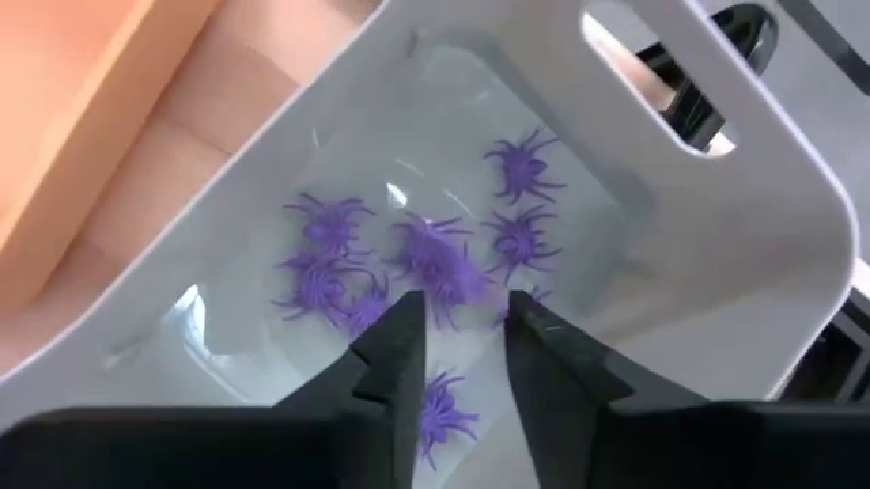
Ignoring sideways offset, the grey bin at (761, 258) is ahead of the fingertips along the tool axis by 2.5 centimetres.
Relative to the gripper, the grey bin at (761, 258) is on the right.
